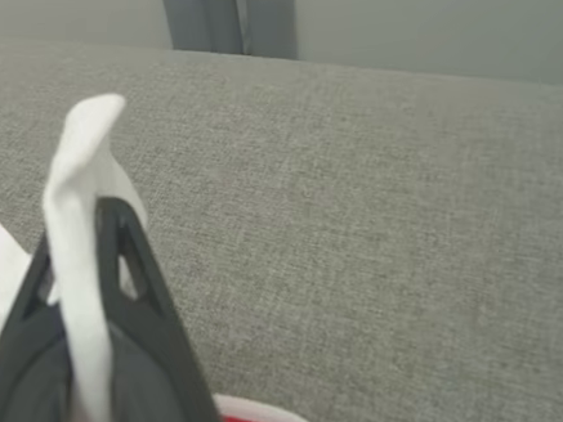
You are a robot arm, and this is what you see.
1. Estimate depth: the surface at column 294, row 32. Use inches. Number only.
22.0
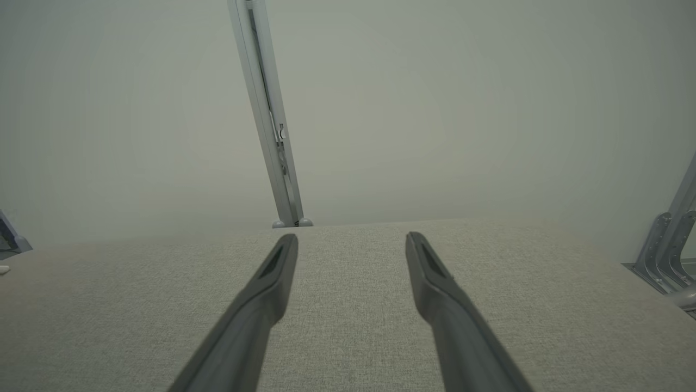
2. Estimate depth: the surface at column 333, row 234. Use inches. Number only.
16.8
